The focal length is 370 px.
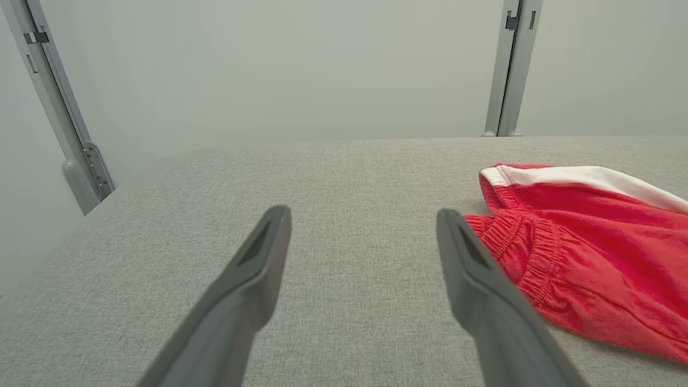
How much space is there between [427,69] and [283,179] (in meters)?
0.543

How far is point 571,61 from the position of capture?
2.590ft

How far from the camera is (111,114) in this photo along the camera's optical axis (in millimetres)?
890

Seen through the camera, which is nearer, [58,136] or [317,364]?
[317,364]

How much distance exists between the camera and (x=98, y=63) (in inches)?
32.65

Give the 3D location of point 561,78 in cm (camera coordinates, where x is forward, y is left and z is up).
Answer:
(80.8, -48.9, 25.9)

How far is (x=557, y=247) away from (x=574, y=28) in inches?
28.88

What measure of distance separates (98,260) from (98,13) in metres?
0.705

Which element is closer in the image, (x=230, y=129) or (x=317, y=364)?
(x=317, y=364)

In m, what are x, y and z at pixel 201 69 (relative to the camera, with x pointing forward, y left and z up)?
(0.835, 0.320, 0.279)

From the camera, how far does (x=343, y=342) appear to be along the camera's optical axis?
0.759 ft

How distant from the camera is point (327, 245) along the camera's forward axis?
1.003 feet

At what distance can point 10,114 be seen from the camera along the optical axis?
2.150ft

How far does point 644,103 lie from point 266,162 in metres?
0.894

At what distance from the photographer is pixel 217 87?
2.805 ft

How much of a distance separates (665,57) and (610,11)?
7.07 inches

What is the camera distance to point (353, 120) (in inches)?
34.73

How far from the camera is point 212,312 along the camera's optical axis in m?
0.069

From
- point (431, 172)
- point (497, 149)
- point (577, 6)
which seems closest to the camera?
point (431, 172)

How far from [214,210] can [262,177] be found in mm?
74

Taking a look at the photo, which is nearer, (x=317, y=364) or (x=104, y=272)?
(x=317, y=364)

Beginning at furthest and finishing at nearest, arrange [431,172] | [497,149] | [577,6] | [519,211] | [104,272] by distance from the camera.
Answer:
1. [577,6]
2. [497,149]
3. [431,172]
4. [104,272]
5. [519,211]

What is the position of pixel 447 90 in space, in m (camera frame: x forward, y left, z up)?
(0.838, -0.237, 0.237)
